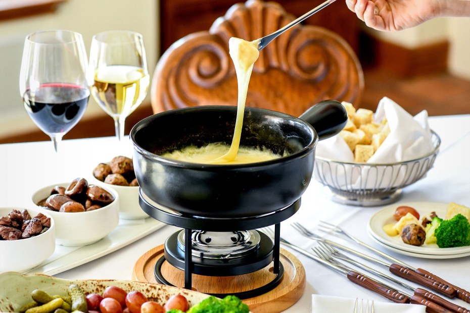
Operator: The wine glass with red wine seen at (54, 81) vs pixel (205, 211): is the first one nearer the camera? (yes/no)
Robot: no
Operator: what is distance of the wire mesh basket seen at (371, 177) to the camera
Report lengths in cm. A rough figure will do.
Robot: roughly 133 centimetres
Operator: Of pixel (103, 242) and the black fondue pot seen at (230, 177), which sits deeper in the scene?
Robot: pixel (103, 242)
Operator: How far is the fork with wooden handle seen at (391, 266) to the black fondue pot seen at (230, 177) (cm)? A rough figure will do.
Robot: roughly 27 centimetres
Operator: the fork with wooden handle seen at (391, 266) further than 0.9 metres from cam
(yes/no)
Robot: yes
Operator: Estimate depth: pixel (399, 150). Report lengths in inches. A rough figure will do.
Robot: roughly 53 inches
